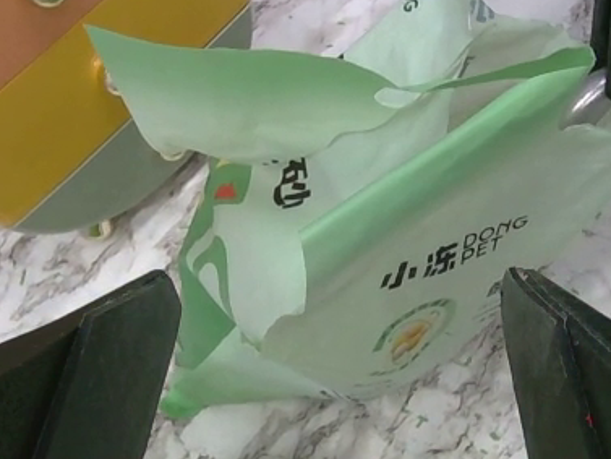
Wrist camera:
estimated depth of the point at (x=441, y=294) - 26 cm
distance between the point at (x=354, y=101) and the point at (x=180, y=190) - 30 cm
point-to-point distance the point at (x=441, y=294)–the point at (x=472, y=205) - 5 cm
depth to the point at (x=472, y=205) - 22 cm
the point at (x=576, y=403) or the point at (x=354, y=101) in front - the point at (x=576, y=403)
